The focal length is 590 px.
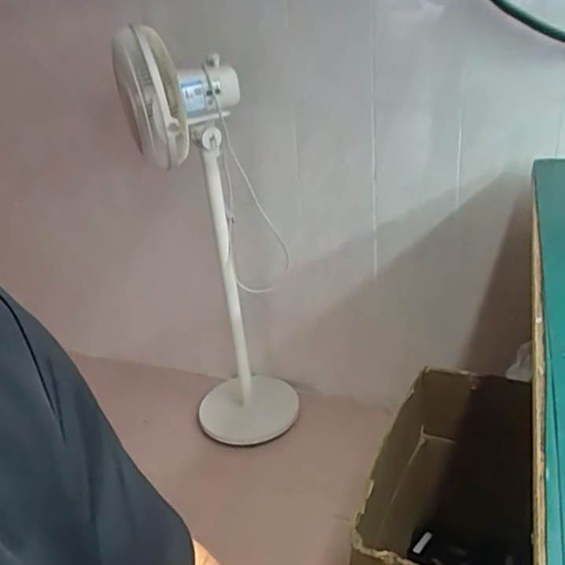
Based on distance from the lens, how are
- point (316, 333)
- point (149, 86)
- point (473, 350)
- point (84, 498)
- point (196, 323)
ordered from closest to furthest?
point (84, 498) → point (149, 86) → point (473, 350) → point (196, 323) → point (316, 333)

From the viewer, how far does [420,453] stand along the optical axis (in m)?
1.22

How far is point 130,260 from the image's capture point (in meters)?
1.77

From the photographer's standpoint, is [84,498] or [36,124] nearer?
[84,498]

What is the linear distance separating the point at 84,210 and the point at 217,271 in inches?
20.47

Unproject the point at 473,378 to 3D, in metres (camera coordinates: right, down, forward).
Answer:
(0.348, 0.176, 1.067)

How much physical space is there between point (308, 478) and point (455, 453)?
0.51 meters

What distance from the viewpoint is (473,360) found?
4.835ft

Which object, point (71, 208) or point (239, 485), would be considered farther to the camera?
point (71, 208)

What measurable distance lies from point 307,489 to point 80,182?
3.665 ft

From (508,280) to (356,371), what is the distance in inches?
27.21

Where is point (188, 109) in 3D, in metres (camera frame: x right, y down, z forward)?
(-0.201, -0.370, 1.254)

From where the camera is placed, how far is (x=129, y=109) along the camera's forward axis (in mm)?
1246

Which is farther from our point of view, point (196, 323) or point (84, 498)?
point (196, 323)

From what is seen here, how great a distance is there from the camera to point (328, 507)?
1501mm

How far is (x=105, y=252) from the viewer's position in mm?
1821

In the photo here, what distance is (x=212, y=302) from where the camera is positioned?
5.384 ft

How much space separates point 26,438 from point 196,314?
1.47 metres

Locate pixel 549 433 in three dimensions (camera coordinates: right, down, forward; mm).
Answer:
(234, 133, 513)

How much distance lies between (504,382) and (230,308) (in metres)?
0.79

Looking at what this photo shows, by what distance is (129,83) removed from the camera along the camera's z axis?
1177mm

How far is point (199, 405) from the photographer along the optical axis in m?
1.72

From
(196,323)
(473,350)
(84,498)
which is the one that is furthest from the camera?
(196,323)
